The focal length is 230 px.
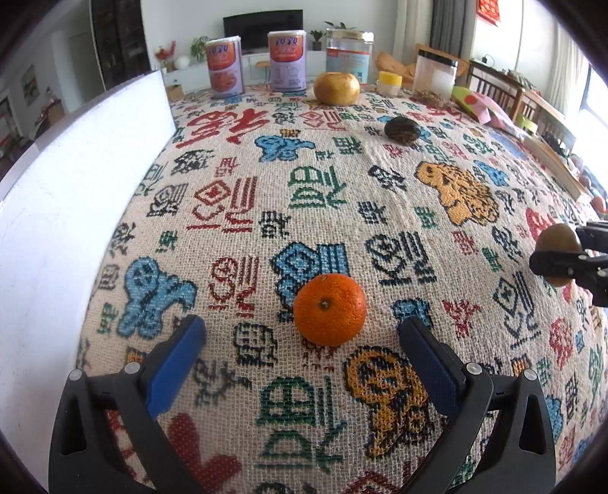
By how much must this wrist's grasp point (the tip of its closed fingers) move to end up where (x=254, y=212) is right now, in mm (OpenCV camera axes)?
(-32, -62, 30)

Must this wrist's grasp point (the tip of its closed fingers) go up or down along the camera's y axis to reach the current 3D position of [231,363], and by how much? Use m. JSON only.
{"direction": "down", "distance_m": 0.019}

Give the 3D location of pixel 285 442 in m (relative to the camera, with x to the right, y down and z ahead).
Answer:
(-0.007, 0.084, 0.078)

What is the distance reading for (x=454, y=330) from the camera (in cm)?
10.4

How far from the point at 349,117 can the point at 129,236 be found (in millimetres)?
280

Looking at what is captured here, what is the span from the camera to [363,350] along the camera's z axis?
10.4 cm

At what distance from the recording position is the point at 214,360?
0.101 metres

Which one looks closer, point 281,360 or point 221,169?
point 281,360

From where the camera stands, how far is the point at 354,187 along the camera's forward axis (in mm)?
176

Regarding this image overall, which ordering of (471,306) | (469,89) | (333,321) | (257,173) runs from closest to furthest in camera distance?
1. (333,321)
2. (471,306)
3. (257,173)
4. (469,89)

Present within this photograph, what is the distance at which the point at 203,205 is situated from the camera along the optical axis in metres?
0.167

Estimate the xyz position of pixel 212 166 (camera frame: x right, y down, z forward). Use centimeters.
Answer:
(-8.3, -8.0, 20.0)

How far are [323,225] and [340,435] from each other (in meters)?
0.121

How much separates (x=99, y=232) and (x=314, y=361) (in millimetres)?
180

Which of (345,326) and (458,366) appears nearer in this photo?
(458,366)

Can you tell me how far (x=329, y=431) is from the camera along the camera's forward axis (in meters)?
0.081

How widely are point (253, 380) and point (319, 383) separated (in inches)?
1.19

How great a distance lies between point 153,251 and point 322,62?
106.94 inches

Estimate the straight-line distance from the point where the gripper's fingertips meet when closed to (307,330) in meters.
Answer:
0.036

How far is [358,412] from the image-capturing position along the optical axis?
0.086m

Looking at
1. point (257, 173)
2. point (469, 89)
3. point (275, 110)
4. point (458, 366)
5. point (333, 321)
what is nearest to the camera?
point (458, 366)

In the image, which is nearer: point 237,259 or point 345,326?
point 345,326

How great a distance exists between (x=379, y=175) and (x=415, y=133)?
0.288 feet

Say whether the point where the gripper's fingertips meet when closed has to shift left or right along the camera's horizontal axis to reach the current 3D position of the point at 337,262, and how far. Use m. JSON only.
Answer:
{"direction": "right", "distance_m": 0.021}

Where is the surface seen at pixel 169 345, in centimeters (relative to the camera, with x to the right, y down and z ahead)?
(-5.3, 3.7, 7.8)

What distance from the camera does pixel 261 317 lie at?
0.116 metres

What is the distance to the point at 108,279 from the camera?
127 millimetres
